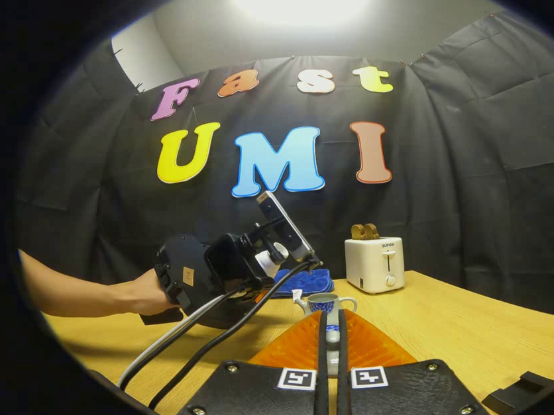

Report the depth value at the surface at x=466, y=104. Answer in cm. 47.2 cm
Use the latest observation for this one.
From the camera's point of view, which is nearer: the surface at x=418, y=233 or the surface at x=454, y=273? the surface at x=454, y=273
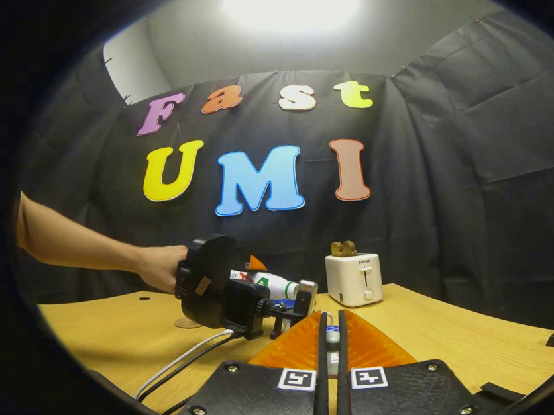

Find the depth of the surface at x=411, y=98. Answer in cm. 77.3 cm
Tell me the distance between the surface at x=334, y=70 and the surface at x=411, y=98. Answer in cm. 61.1 cm
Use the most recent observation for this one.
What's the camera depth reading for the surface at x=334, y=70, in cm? 110.0 cm
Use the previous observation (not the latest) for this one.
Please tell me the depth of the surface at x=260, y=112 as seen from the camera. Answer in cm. 90.2 cm
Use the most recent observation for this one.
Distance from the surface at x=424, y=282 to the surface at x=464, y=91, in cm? 89.9 cm
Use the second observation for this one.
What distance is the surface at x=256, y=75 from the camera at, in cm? 116.2 cm
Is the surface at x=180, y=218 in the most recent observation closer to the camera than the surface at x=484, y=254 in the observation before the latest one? no
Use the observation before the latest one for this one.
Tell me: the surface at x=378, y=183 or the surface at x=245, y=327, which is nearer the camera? the surface at x=245, y=327
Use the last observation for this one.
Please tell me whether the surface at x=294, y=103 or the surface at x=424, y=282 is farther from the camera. the surface at x=294, y=103
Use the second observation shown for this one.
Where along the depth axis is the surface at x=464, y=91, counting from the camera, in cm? 44.6 cm
